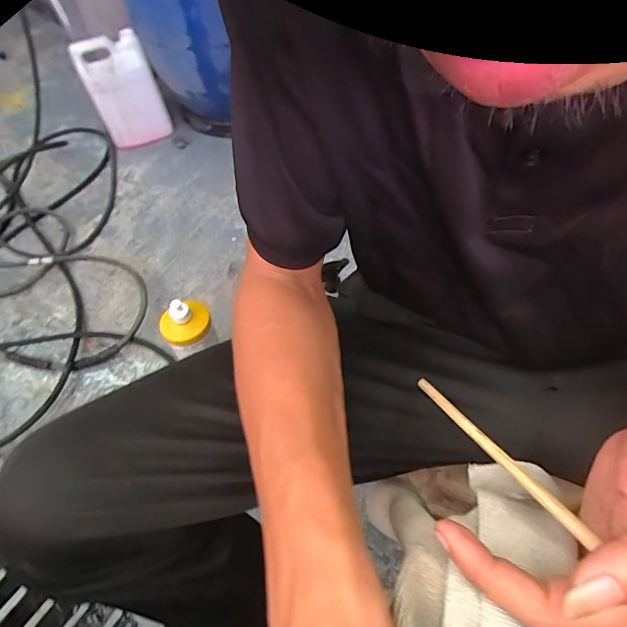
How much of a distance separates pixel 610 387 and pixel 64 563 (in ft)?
1.405

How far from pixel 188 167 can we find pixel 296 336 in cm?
110.8

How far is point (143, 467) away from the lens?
12.45 inches

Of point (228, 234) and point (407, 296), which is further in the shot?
point (228, 234)

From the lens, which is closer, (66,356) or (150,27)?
(66,356)

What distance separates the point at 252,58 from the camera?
0.247m

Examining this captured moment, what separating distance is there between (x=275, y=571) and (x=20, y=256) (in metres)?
1.192

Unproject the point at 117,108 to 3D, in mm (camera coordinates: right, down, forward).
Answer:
(-525, -550, 1208)

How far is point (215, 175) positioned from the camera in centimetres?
123.1

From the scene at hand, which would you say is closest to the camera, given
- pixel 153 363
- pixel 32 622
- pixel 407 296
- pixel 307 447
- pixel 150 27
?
pixel 307 447

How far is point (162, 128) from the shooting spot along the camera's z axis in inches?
52.07

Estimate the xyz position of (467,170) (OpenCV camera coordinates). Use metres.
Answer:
(0.090, -0.083, 0.263)

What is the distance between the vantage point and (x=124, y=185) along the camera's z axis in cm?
122.2

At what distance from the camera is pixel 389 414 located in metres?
0.379

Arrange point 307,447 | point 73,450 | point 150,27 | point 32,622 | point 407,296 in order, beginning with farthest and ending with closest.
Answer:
point 150,27, point 32,622, point 407,296, point 73,450, point 307,447

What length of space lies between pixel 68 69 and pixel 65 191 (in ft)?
1.833

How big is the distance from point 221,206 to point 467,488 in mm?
899

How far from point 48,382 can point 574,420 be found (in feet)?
3.119

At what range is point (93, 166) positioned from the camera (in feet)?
4.395

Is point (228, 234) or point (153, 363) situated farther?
point (228, 234)

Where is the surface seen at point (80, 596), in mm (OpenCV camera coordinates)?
(-172, 208, 332)

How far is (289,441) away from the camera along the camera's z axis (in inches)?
9.81

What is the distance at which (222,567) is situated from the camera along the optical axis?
0.406 meters
